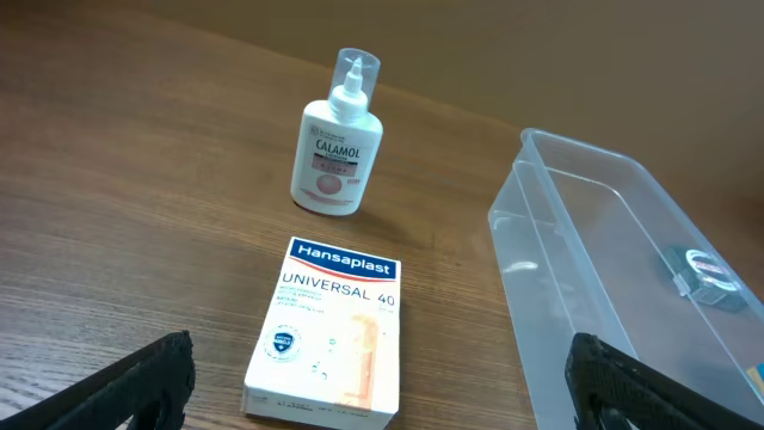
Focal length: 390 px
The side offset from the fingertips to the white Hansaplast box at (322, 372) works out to 31 mm left.
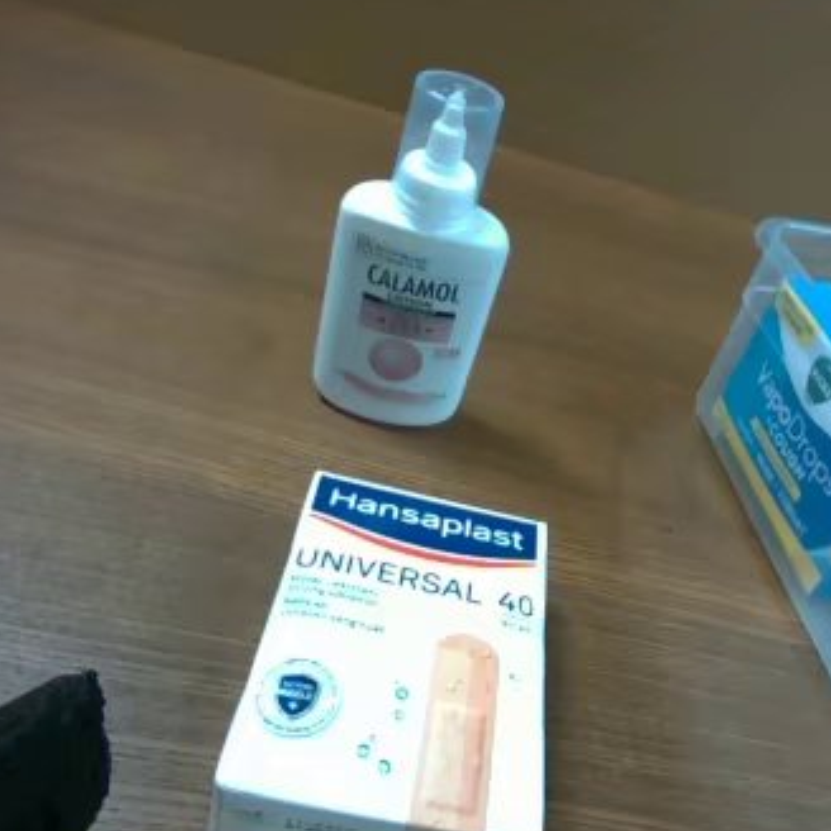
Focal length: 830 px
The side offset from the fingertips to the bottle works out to 31 mm left.
